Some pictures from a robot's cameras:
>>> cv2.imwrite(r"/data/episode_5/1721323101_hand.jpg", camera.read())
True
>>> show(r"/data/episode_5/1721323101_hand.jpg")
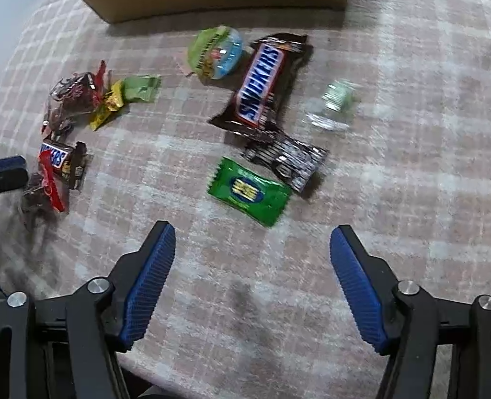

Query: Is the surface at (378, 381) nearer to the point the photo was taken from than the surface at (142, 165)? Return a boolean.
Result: True
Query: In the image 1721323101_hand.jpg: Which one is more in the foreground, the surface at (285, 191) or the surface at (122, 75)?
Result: The surface at (285, 191).
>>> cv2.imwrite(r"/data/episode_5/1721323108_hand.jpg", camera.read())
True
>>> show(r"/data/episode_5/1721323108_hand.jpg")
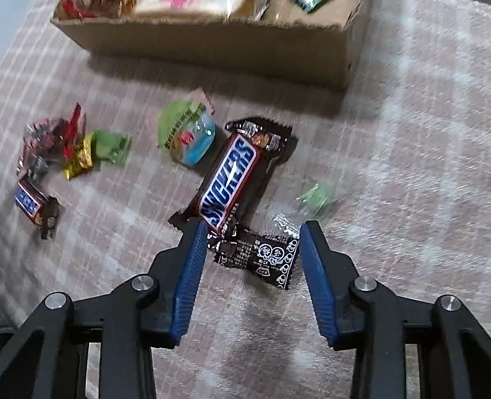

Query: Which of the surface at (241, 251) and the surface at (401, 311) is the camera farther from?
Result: The surface at (241, 251).
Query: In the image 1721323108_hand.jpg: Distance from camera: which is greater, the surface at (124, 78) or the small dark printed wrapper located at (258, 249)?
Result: The surface at (124, 78).
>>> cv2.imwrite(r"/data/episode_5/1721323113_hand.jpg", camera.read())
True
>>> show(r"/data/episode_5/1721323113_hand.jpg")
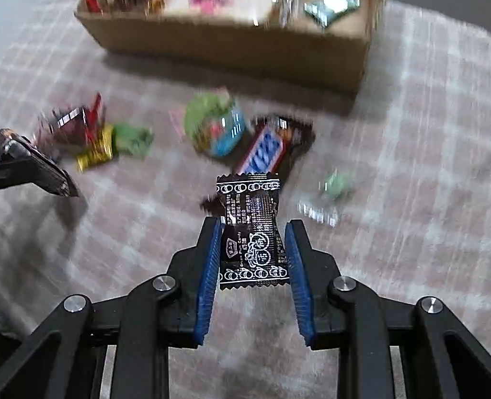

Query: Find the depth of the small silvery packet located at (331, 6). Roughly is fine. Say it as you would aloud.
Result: One hundred ninety-nine millimetres.
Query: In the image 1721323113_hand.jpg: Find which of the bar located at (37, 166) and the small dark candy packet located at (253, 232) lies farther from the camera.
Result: The bar.
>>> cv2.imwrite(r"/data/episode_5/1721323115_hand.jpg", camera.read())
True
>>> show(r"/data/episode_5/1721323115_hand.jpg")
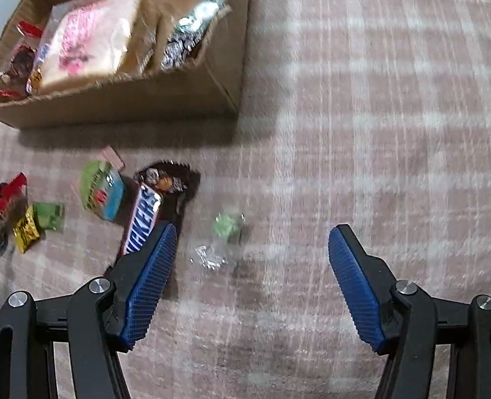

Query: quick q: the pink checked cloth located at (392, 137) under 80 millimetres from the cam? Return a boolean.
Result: False
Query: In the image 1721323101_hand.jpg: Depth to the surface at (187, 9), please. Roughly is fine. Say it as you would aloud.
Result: Two hundred sixteen millimetres.
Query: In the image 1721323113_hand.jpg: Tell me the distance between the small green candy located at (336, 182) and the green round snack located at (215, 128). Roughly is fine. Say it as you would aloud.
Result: Eighty-seven millimetres.
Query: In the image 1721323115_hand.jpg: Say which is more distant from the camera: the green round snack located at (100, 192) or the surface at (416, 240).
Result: The green round snack located at (100, 192).
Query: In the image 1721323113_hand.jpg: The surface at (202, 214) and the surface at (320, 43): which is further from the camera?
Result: The surface at (202, 214).
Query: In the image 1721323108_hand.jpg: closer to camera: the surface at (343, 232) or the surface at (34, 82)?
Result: The surface at (343, 232).
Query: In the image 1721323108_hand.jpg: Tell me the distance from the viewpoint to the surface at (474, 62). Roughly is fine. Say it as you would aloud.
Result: One hundred forty-two millimetres.
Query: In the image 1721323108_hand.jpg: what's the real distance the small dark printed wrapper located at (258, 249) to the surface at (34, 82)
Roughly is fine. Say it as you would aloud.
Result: Three hundred twenty-nine millimetres.
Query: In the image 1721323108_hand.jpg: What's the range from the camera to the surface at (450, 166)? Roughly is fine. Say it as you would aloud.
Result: One hundred forty-four millimetres.
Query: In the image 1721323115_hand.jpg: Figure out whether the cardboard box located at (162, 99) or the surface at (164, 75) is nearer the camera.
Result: The surface at (164, 75).
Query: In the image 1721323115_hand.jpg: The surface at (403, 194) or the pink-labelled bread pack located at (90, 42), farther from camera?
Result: The pink-labelled bread pack located at (90, 42).
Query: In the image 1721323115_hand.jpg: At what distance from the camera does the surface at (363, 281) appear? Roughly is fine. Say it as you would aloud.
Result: Eighty-one millimetres.
